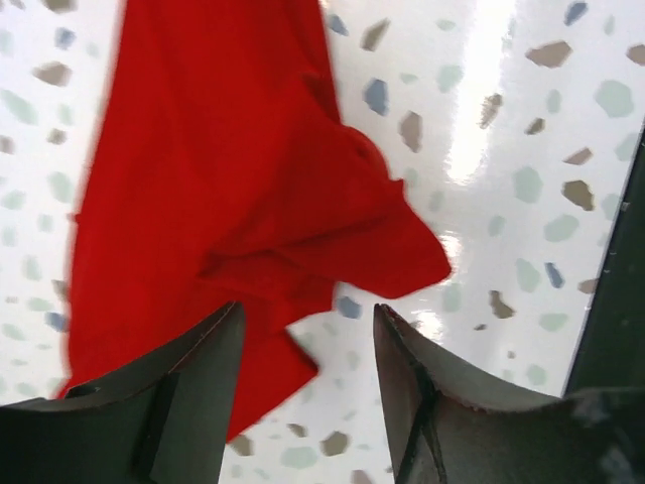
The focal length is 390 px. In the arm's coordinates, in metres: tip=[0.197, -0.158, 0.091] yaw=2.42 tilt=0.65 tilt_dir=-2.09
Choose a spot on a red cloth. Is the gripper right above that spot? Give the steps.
Red cloth: pixel (232, 141)
Going straight down, the gripper lands at: (330, 265)
Error right in the picture ≈ -0.054 m
Error up in the picture ≈ 0.064 m
Picture right, in the arm's axes = (cos(yaw), sin(yaw)) = (cos(2.42), sin(2.42)) = (-0.751, 0.661)
Picture up, in the arm's axes = (-sin(yaw), cos(yaw)) = (-0.661, -0.751)
Move = error right × picture right + error up × picture up = -0.054 × (-0.751, 0.661) + 0.064 × (-0.661, -0.751) = (-0.002, -0.084) m
New position = tip + move = (0.197, -0.158) + (-0.002, -0.084) = (0.195, -0.242) m
Distance to move = √((-0.002)² + (-0.084)²) = 0.084 m
Lined up (within 0.02 m)? 0.084 ≥ 0.02, so no
